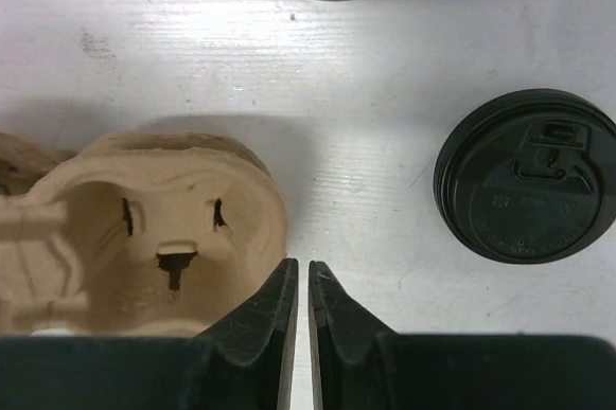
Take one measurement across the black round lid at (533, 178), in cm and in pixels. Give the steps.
Real size ~ 8.7 cm
Edges: (494, 100), (571, 253)
Size in pixels = sqrt((571 - 494)**2 + (253 - 100)**2) = 171 px
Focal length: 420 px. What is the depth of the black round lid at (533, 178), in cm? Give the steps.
Depth = focal length * real size / size in pixels = 420 * 8.7 / 171 = 21.4 cm
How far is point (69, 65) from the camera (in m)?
0.23
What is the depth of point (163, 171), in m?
0.15
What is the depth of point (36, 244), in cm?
15.7
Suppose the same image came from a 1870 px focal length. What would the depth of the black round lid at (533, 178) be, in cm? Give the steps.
Depth = focal length * real size / size in pixels = 1870 * 8.7 / 171 = 95.1 cm
